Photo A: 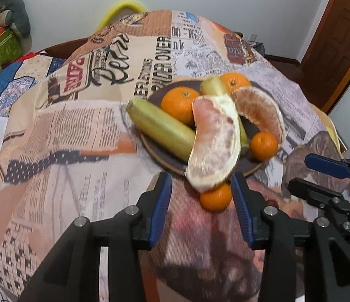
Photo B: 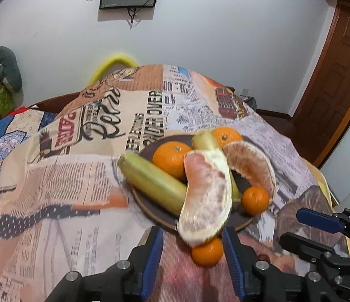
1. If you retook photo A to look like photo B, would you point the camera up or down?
Up
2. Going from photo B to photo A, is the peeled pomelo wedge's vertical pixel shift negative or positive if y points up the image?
Positive
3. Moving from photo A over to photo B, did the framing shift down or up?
Up
